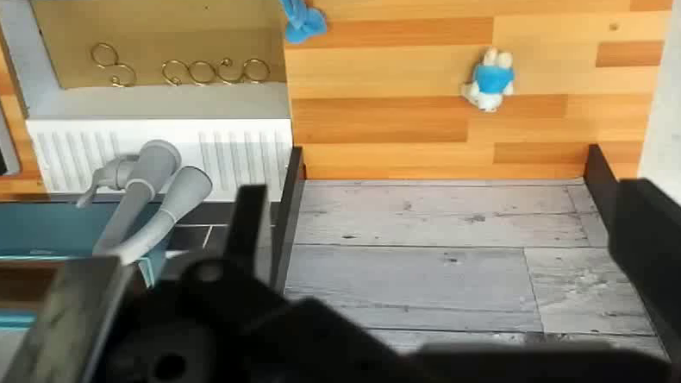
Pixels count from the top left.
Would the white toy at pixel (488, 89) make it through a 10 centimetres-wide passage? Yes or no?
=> yes
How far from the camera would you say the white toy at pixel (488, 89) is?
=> 0.681 metres
